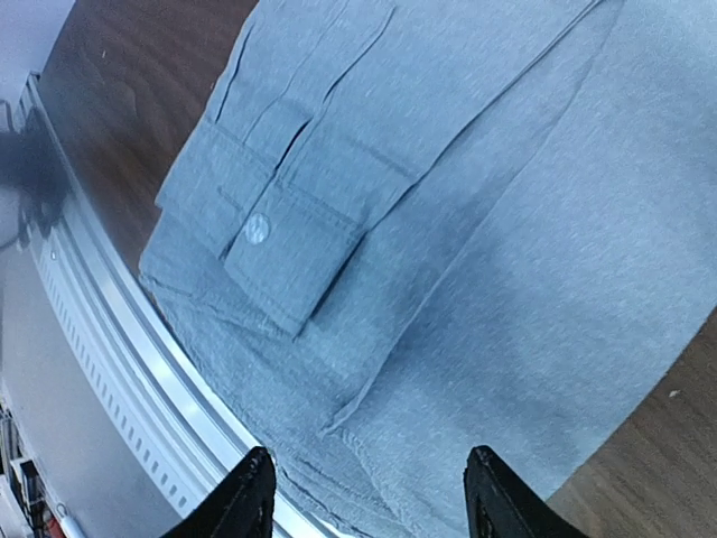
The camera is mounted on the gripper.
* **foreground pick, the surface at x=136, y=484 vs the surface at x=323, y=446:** The surface at x=323, y=446
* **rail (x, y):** x=122, y=348
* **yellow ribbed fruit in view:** No
